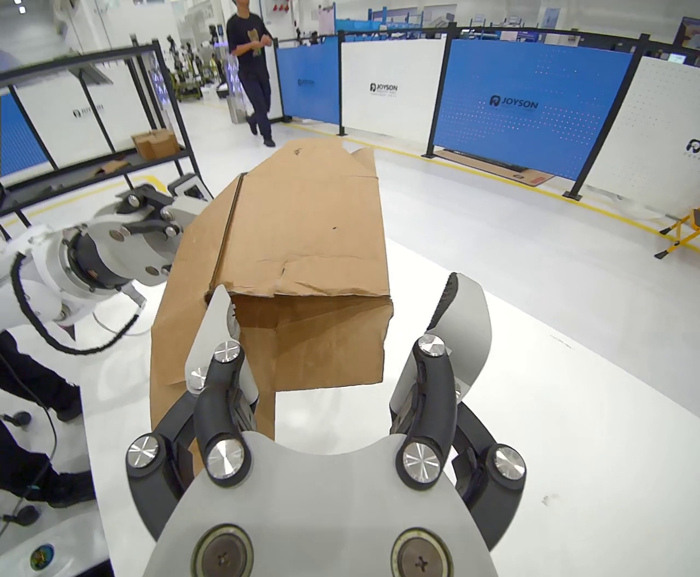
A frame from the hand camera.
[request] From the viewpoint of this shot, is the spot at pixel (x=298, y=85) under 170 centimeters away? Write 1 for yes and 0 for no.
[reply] 0
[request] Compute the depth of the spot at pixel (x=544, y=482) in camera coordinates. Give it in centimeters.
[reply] around 24.8 centimeters
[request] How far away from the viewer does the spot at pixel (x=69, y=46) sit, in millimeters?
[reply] around 3494 millimeters
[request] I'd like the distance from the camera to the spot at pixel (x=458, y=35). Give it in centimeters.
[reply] around 211.3 centimeters
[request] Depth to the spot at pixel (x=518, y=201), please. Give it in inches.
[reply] around 81.2 inches
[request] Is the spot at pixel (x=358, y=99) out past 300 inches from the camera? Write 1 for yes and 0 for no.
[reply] 0
